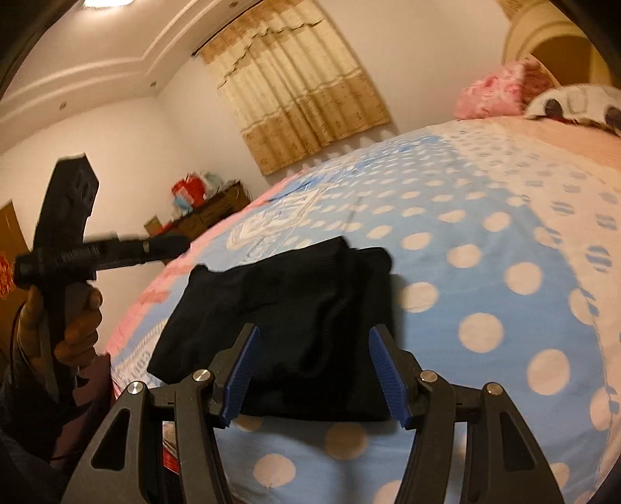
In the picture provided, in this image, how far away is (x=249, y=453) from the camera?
138mm

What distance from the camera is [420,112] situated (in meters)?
1.708

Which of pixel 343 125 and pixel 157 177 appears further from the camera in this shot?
pixel 157 177

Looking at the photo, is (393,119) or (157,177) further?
(157,177)

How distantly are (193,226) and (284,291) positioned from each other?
7.120 feet

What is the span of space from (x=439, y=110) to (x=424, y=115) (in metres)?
0.172

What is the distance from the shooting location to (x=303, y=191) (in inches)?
31.20

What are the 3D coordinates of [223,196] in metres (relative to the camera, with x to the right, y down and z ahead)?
(-0.987, -0.785, 2.431)

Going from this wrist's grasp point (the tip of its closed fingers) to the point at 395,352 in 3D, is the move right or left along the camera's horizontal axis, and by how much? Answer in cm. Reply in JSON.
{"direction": "right", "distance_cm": 3.2}

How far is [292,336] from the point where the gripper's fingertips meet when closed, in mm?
27

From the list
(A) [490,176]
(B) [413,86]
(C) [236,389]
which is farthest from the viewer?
(B) [413,86]

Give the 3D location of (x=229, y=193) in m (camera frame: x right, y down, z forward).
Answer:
(-0.948, -0.842, 2.507)

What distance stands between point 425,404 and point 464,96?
1.436 meters

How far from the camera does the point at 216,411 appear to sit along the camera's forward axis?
0.199ft

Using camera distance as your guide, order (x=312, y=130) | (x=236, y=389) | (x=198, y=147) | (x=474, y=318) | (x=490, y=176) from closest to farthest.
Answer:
1. (x=236, y=389)
2. (x=474, y=318)
3. (x=490, y=176)
4. (x=312, y=130)
5. (x=198, y=147)

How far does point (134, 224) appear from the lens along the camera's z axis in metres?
1.957

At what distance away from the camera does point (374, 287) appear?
174mm

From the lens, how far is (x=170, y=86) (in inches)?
83.29

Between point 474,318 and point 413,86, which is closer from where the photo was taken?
point 474,318

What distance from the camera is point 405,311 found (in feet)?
0.566

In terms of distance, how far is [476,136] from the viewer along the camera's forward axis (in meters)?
0.482

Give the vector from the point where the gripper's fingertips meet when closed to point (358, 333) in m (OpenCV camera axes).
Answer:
(0.028, 0.007, 0.019)

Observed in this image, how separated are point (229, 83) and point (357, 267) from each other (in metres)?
2.884

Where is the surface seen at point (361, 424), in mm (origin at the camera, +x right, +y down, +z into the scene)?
(32, 104, 130)

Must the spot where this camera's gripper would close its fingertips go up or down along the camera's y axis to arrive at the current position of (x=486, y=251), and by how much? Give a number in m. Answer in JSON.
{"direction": "up", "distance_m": 0.050}

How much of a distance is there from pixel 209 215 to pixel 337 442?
2.448m

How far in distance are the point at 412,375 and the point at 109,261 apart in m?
0.199
